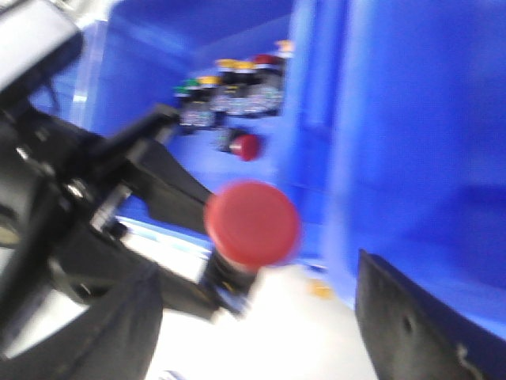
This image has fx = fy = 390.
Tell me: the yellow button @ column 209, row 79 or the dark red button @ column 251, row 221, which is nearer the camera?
The dark red button.

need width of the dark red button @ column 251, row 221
Approximately 0.033 m.

